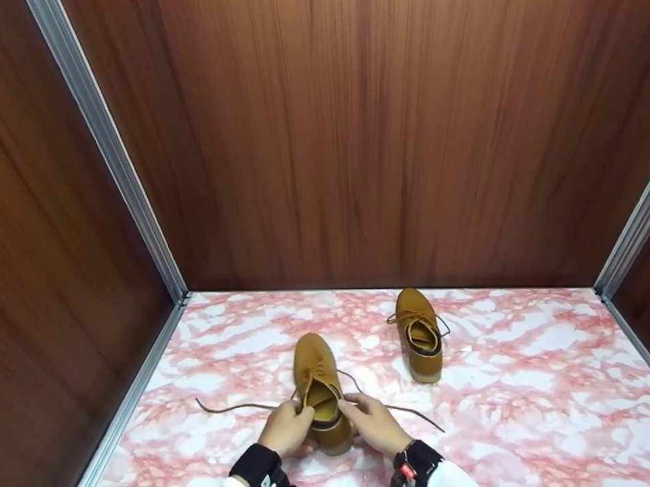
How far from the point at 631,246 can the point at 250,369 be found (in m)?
0.973

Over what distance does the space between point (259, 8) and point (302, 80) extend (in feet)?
0.445

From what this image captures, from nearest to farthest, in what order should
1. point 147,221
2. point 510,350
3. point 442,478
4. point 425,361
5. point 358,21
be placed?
point 442,478 < point 358,21 < point 425,361 < point 510,350 < point 147,221

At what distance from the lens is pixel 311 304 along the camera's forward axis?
3.171 ft

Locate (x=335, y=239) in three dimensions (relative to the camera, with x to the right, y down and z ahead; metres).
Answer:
(0.029, -0.010, 0.934)

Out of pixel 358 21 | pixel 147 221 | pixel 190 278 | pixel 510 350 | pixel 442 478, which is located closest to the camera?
pixel 442 478

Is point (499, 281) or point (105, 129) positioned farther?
point (499, 281)

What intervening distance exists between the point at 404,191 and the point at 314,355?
1.398 ft

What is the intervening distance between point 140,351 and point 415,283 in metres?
0.744

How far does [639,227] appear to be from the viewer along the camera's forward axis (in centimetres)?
81.7

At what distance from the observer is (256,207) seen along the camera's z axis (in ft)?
2.936

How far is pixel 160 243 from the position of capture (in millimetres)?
958

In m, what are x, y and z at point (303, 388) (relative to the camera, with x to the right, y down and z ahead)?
(-0.042, 0.280, 0.690)

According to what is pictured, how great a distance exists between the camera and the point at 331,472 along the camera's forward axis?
2.089 ft

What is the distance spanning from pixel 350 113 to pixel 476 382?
24.62 inches

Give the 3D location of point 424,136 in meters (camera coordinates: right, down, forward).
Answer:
(0.212, -0.227, 0.749)

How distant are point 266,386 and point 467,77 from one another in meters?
0.755

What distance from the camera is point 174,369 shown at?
2.756 ft

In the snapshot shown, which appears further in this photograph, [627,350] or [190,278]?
[190,278]

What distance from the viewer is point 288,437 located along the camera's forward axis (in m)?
0.574

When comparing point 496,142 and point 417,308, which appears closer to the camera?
point 496,142

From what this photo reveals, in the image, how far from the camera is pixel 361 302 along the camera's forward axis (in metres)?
0.955

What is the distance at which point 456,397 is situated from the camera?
2.371 feet
